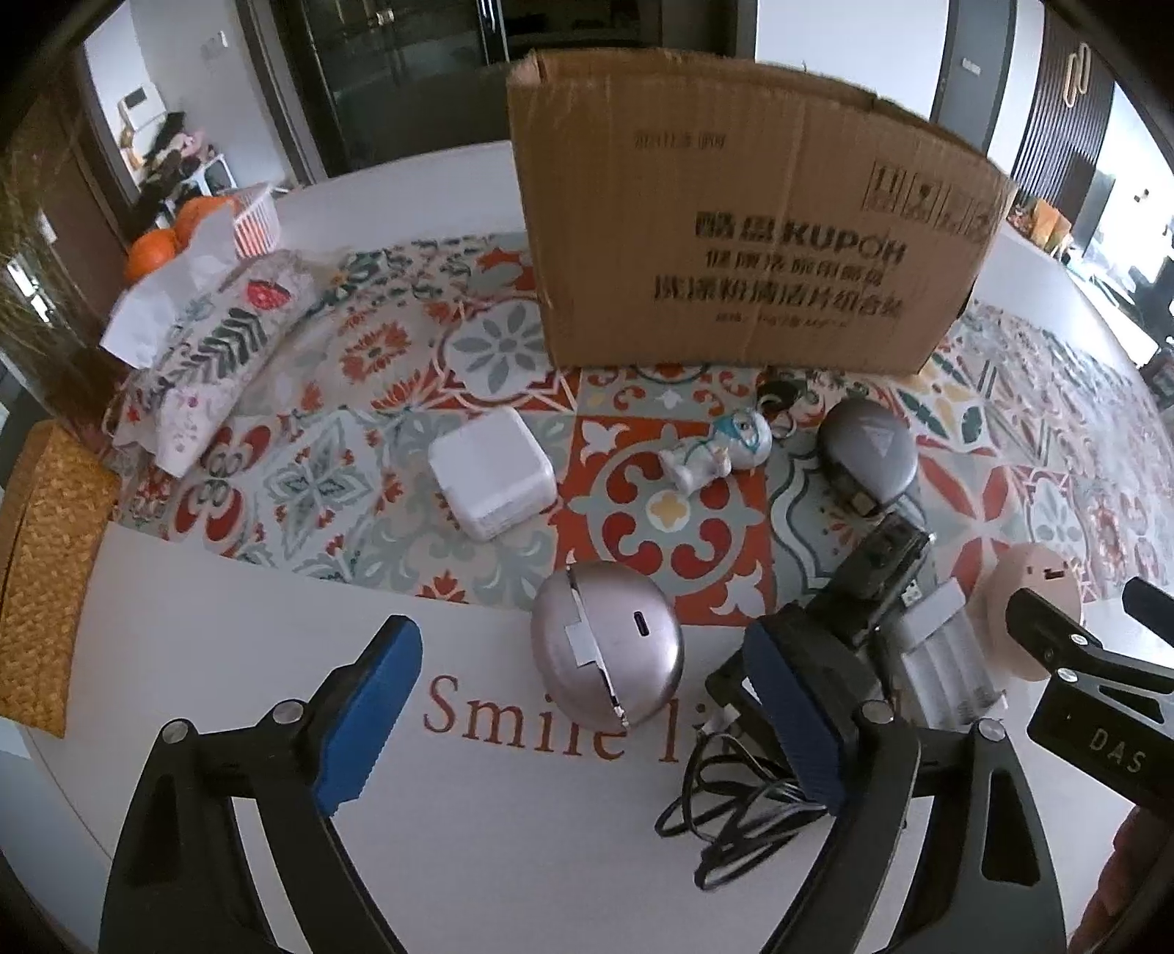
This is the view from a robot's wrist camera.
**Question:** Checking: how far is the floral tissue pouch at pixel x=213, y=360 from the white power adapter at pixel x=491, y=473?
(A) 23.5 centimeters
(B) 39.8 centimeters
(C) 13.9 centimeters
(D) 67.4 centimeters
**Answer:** (A) 23.5 centimeters

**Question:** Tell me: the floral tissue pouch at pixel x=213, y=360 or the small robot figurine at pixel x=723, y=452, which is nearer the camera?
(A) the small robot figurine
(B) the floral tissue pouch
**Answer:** (A) the small robot figurine

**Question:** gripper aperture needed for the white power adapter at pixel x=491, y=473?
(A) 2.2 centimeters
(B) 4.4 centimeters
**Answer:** (B) 4.4 centimeters

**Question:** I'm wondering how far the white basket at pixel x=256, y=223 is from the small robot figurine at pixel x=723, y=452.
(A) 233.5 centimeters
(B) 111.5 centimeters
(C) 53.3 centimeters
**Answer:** (C) 53.3 centimeters

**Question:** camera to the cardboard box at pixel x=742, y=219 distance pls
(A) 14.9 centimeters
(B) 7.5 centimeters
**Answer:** (A) 14.9 centimeters

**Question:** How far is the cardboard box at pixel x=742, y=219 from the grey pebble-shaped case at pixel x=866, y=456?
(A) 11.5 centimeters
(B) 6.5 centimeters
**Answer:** (A) 11.5 centimeters

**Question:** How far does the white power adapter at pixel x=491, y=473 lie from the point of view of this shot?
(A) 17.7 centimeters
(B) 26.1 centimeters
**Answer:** (A) 17.7 centimeters

